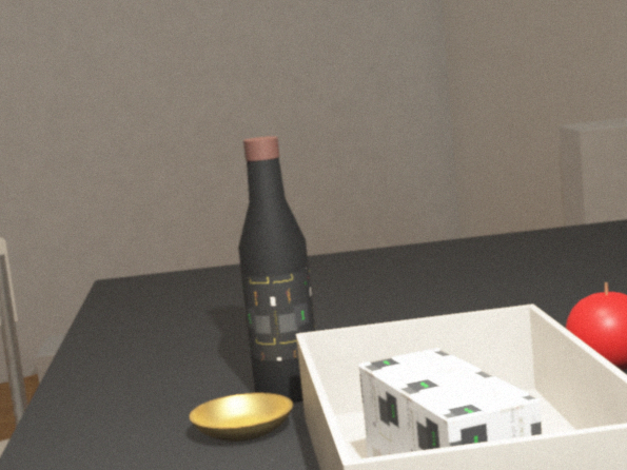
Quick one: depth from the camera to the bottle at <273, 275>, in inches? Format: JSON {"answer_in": 39}
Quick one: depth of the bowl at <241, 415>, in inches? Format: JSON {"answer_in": 38}
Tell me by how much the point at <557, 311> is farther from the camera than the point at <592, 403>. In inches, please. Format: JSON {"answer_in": 16}
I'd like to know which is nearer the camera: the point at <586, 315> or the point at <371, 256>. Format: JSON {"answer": "point at <586, 315>"}
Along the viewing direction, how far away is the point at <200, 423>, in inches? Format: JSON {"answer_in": 37}
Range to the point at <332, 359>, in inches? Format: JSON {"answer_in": 37}
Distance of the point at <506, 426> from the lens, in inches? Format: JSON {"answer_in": 28}
